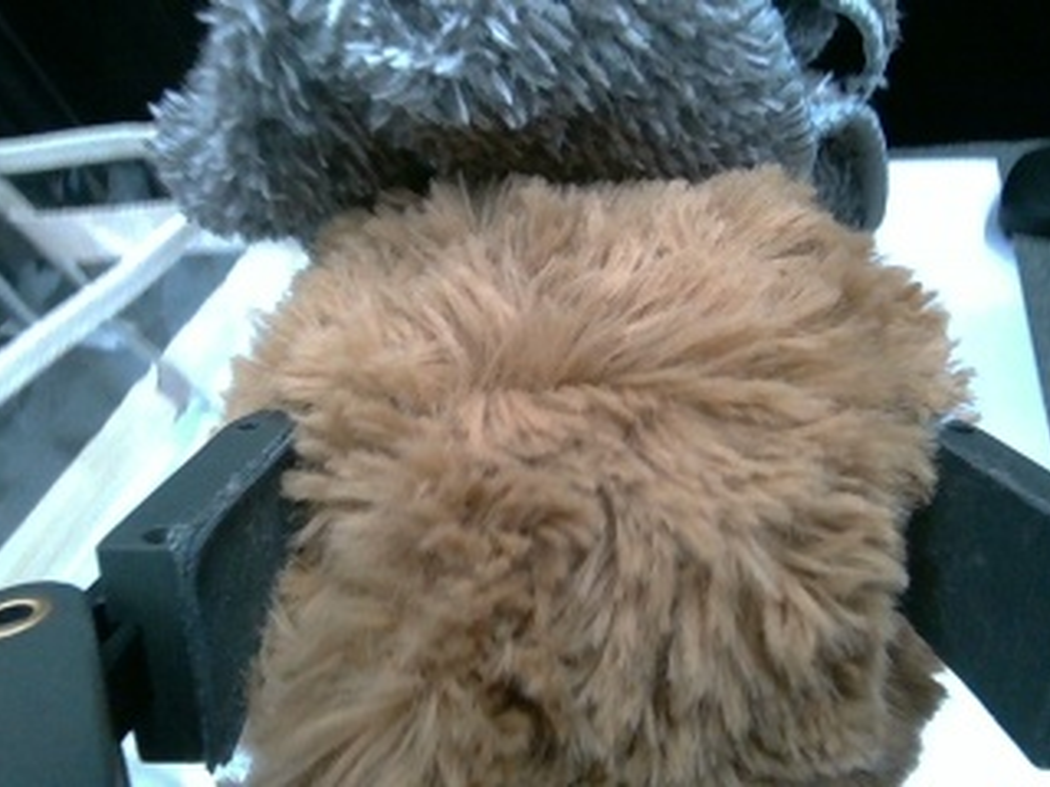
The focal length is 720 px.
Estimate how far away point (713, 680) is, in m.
0.071
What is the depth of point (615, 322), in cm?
8.2
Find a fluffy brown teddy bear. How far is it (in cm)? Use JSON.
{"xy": [611, 382], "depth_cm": 8.1}
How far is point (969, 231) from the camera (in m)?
0.428
